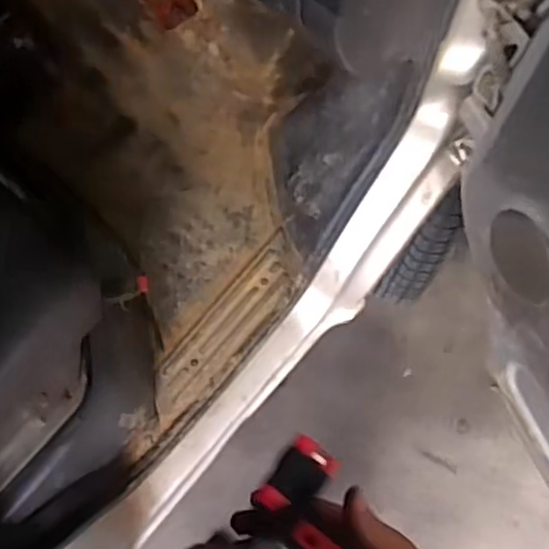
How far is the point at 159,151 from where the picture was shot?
1.17m

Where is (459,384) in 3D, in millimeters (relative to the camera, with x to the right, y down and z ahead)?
(449, 280, 1530)

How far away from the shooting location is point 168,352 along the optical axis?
3.495 ft

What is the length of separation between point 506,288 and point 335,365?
0.66 metres

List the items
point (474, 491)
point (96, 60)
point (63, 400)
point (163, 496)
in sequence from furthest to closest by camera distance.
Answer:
point (474, 491), point (96, 60), point (163, 496), point (63, 400)

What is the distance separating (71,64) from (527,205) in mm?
874

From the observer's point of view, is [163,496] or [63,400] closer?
[63,400]

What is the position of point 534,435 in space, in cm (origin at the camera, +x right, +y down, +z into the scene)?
(40.1, 25.5, 96.0)

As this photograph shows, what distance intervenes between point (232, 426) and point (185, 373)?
0.13 metres

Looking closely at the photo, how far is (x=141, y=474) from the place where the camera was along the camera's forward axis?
97.4cm

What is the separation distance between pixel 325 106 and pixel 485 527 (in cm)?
101.5

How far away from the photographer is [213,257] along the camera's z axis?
112.8 centimetres

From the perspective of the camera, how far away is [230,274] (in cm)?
111.5

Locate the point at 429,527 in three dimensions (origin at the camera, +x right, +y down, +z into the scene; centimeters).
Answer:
(36.3, 60.0, 141.4)

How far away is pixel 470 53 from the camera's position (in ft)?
2.63

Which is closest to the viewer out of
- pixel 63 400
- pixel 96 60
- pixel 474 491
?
pixel 63 400

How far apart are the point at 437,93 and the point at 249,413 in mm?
581

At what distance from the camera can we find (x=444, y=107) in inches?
35.81

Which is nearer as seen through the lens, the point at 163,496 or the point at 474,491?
the point at 163,496

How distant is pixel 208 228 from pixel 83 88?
0.36 metres

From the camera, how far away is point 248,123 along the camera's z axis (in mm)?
1191

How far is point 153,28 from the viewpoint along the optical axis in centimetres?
124.7
